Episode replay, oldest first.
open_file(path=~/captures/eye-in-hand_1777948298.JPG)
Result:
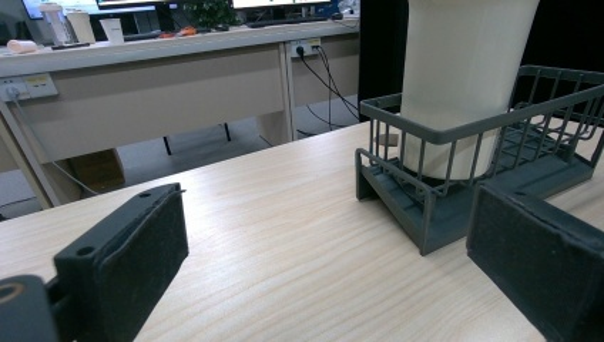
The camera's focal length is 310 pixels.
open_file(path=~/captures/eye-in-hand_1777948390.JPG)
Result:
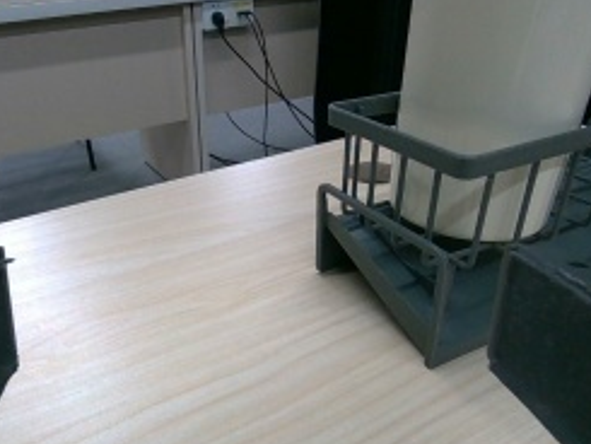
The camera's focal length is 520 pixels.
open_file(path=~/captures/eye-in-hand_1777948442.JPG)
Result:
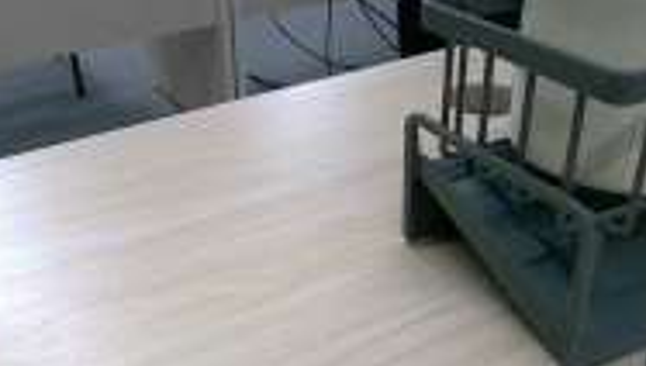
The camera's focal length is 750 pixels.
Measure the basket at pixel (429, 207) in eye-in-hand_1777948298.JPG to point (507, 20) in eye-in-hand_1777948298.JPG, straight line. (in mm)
132mm.

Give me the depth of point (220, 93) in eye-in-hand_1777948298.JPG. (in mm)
1501mm.

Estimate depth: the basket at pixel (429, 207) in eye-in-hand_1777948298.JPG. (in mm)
226mm.

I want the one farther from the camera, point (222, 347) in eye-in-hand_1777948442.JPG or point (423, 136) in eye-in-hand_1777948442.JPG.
Point (423, 136) in eye-in-hand_1777948442.JPG.

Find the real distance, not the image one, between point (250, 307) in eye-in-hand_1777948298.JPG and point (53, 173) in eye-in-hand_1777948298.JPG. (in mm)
1607mm.

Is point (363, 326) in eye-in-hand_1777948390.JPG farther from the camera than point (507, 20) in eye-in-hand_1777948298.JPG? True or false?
True.

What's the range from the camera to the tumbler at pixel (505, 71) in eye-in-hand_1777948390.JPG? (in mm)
230mm.

